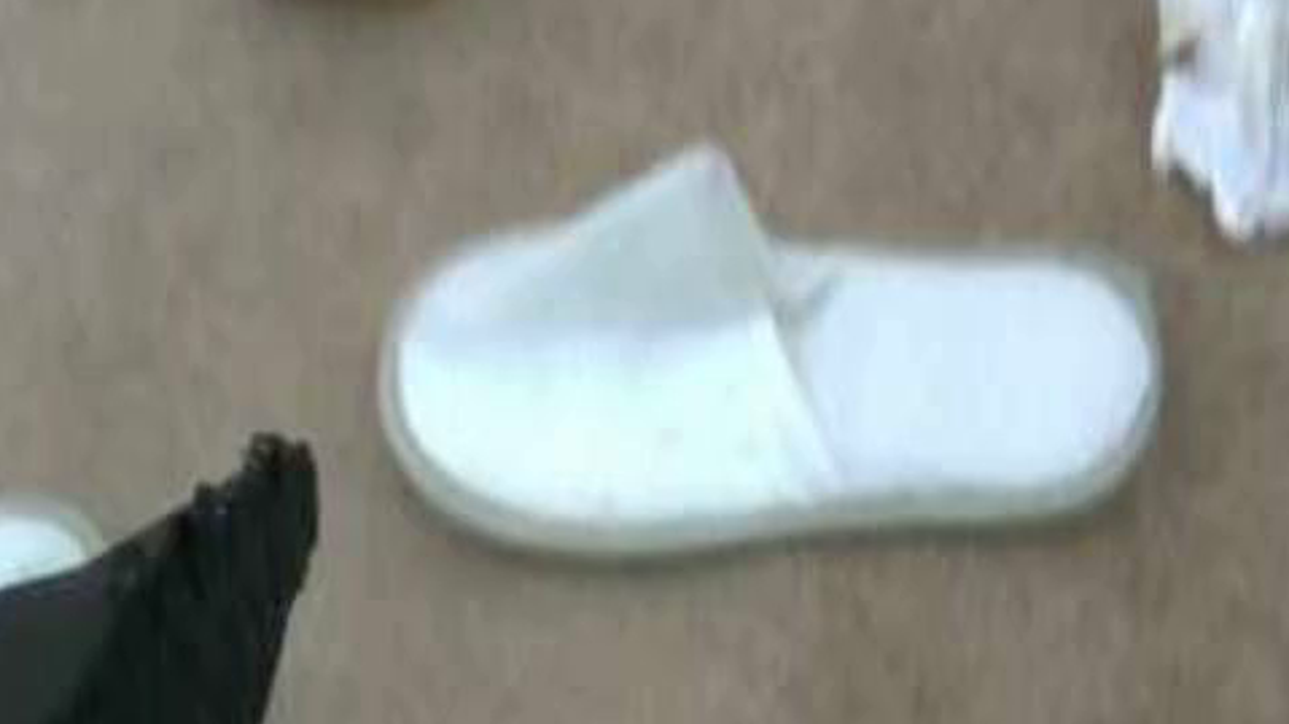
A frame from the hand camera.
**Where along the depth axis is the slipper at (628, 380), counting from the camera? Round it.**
18in.

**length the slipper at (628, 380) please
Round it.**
11in.

